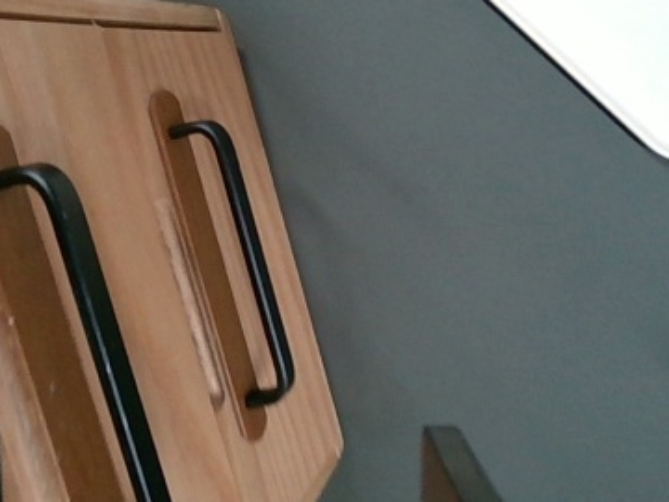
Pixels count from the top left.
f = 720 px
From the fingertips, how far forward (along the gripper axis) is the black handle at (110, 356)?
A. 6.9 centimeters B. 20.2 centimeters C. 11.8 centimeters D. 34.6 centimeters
C
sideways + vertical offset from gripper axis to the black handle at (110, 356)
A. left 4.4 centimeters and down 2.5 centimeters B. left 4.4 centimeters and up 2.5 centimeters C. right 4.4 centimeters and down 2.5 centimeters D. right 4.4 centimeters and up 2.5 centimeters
A
